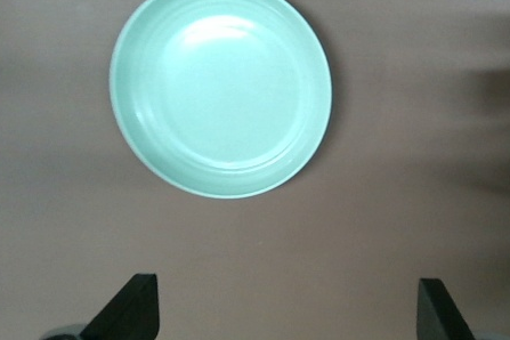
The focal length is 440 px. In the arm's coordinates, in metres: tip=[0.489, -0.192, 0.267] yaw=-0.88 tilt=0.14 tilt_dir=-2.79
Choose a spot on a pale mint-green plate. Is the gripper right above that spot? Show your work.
Pale mint-green plate: pixel (219, 73)
Going straight down, the gripper lands at: (316, 146)
Offset right in the image ≈ -0.089 m
Offset up in the image ≈ 0.065 m
Image right, in the arm's axes = (cos(yaw), sin(yaw)) = (cos(-0.88), sin(-0.88)) = (0.637, -0.771)
Image up, in the arm's axes = (-sin(yaw), cos(yaw)) = (0.771, 0.637)
Move = offset right × image right + offset up × image up = -0.089 × (0.637, -0.771) + 0.065 × (0.771, 0.637) = (-0.007, 0.110) m
Goal = tip + move = (0.489, -0.192) + (-0.007, 0.110) = (0.482, -0.082) m
Length of the move = √((-0.007)² + 0.110²) = 0.110 m
Lined up (within 0.02 m)? 0.110 ≥ 0.02, so no
